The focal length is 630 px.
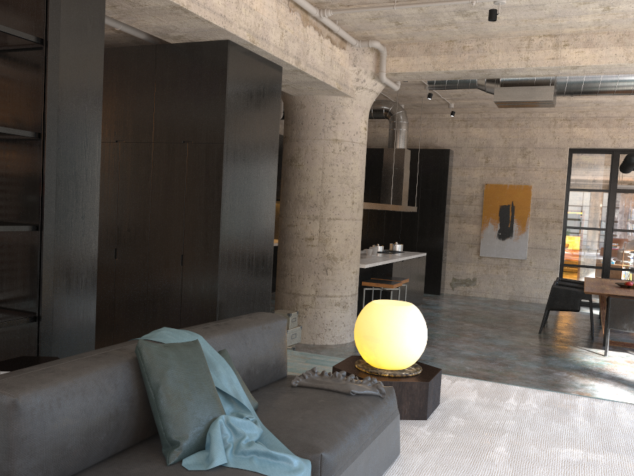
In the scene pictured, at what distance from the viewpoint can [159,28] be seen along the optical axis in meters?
4.95

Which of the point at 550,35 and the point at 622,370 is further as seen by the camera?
the point at 622,370

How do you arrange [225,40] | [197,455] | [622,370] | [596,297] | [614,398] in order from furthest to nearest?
1. [596,297]
2. [622,370]
3. [614,398]
4. [225,40]
5. [197,455]

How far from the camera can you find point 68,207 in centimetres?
362

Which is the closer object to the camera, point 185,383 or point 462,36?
point 185,383

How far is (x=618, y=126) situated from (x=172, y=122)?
31.8ft

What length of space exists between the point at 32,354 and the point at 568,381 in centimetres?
530

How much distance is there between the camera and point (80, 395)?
190 cm

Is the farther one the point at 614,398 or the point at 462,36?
the point at 462,36

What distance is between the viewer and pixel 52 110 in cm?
347

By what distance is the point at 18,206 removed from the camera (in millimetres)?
3646

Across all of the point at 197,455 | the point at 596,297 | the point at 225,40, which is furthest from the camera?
the point at 596,297

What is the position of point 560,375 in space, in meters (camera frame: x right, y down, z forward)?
(2.66, 1.50, 6.85)

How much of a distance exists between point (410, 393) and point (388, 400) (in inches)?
28.7

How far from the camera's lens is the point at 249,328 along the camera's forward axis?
9.36 ft

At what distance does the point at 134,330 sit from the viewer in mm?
5631

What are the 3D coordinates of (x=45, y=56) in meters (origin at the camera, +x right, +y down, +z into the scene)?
(-1.49, -1.00, 3.44)

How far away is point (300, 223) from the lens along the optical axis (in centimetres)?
769

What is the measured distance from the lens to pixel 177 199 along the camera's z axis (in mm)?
5415

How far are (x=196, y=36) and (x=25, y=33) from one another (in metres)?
1.97

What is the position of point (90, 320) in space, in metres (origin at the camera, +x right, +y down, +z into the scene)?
(-1.40, 0.51, 3.84)

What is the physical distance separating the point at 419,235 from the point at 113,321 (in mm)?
8508

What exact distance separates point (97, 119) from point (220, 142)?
1.53 m
